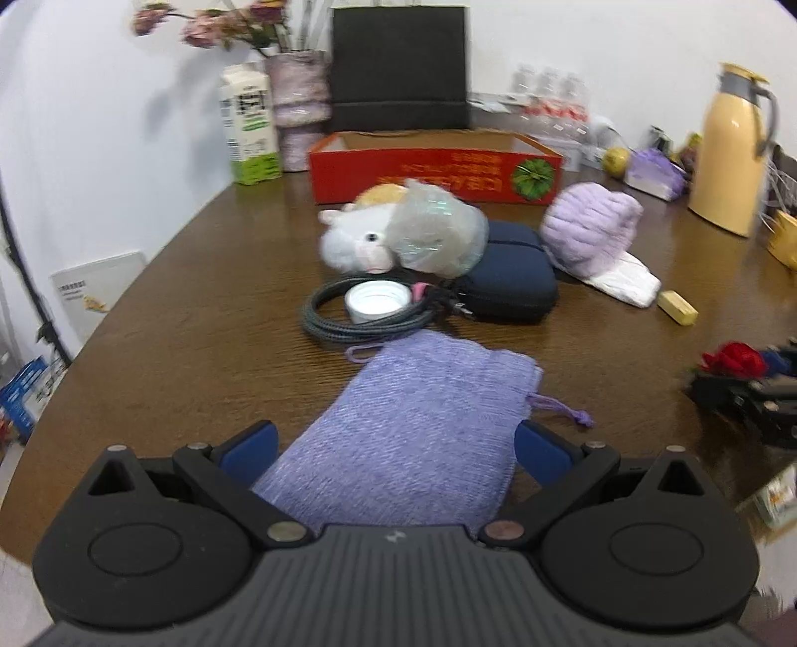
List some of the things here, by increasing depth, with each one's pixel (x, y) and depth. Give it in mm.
- purple drawstring pouch: [423, 434]; 168 mm
- crumpled clear plastic bag: [430, 230]; 216 mm
- white plush toy: [420, 227]; 218 mm
- coiled gray cable: [420, 314]; 225 mm
- dark blue zippered case: [514, 279]; 230 mm
- yellow block: [671, 302]; 239 mm
- red cardboard box: [483, 165]; 418 mm
- green white milk carton: [246, 99]; 512 mm
- clear plastic bottle: [543, 110]; 652 mm
- clear plastic bottle: [574, 119]; 663 mm

